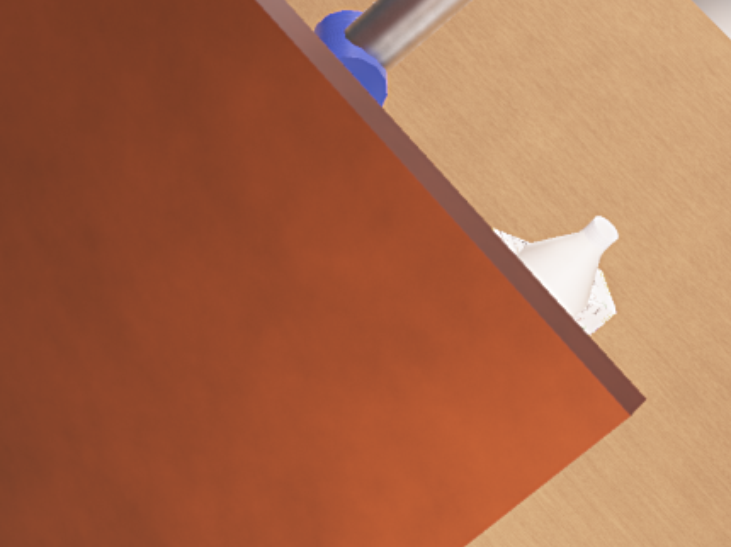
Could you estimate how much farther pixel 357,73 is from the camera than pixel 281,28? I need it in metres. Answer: ~0.82 m
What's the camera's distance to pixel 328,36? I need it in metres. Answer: ~1.37 m
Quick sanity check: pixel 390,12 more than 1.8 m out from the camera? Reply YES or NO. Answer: NO
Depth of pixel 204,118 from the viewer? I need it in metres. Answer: ~0.57 m
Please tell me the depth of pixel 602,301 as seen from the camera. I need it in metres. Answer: ~1.32 m
